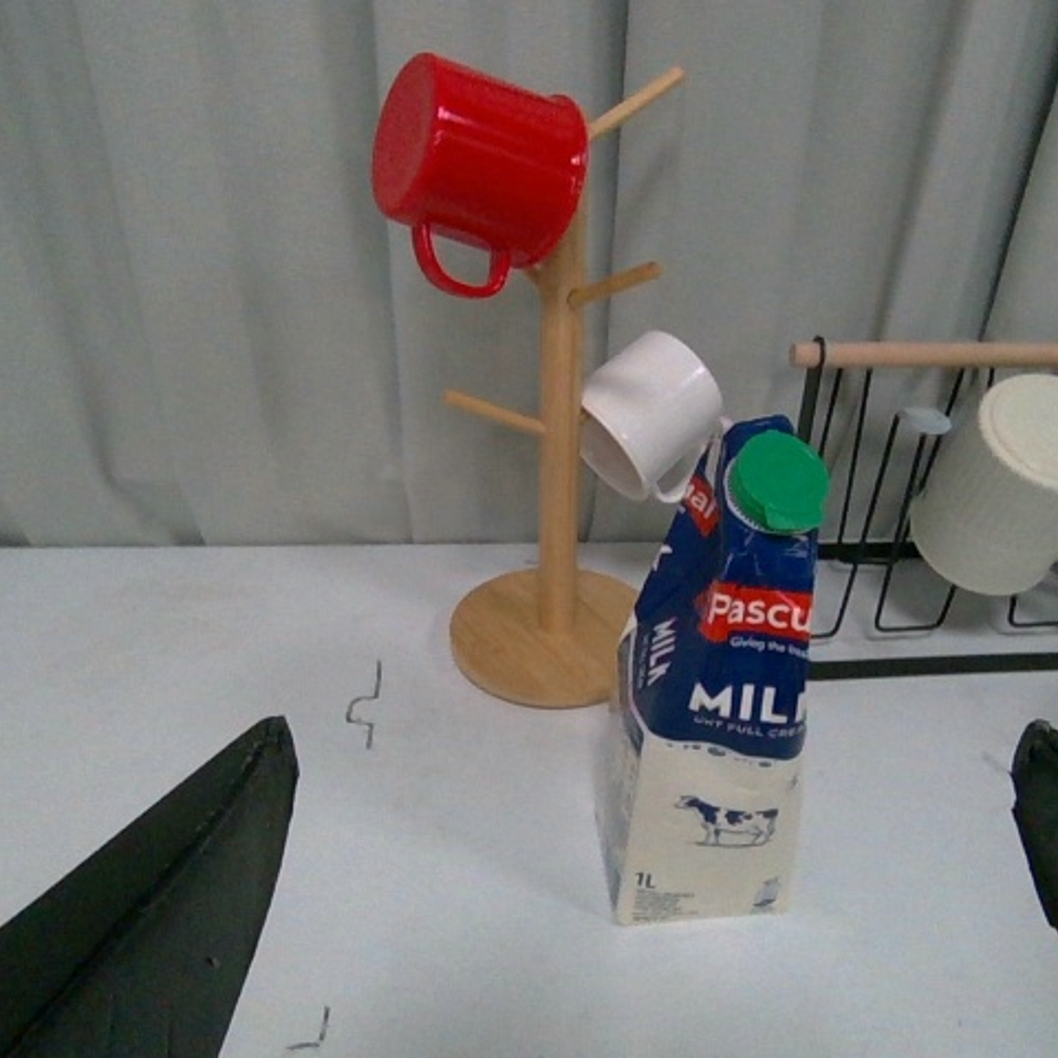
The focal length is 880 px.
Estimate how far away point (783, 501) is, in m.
0.27
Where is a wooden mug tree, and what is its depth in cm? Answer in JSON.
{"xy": [554, 441], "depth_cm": 45.4}
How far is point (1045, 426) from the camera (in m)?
0.43
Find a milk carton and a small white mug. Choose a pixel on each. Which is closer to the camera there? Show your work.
Milk carton: pixel (717, 686), depth ≈ 28.9 cm
Small white mug: pixel (646, 417), depth ≈ 45.5 cm
Comparison: 28.9 < 45.5
Answer: milk carton
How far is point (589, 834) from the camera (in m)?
0.41
